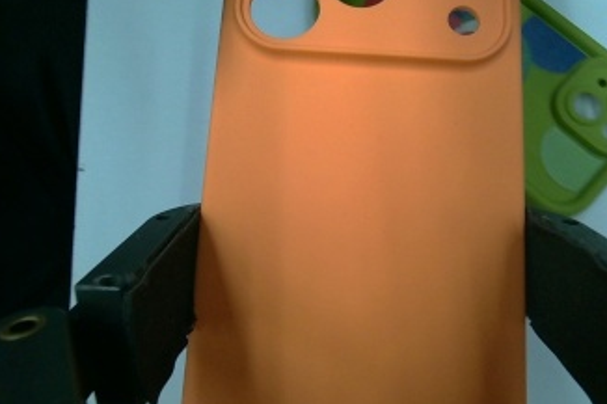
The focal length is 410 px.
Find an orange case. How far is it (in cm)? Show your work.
Pixel: (360, 278)
Endpoints: (203, 197), (522, 197)
Apparent size = 522 - 203 = 319 px
True size ~ 6.6 cm
Distance = focal length * true size / apparent size = 410 * 6.6 / 319 = 8.5 cm
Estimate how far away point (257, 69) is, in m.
0.087
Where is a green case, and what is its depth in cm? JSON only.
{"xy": [593, 107], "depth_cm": 17.1}
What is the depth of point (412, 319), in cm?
7.9
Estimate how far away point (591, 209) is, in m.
0.174
